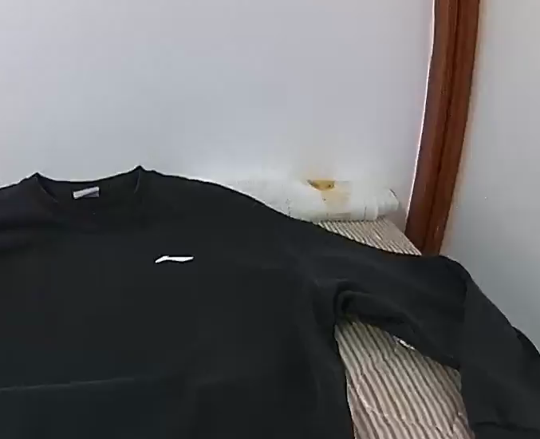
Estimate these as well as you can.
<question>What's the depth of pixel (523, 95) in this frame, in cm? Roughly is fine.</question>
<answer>Roughly 67 centimetres.</answer>
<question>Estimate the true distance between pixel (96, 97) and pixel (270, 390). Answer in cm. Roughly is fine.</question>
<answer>Estimated: 52 centimetres.</answer>
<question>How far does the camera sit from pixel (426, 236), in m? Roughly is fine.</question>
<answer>Pixel (426, 236) sits about 0.91 metres away.</answer>
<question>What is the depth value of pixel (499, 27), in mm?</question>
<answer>Somewhere near 699 millimetres.</answer>
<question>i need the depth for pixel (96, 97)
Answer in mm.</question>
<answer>Close to 713 millimetres.</answer>
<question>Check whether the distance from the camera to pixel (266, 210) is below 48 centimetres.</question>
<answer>No</answer>
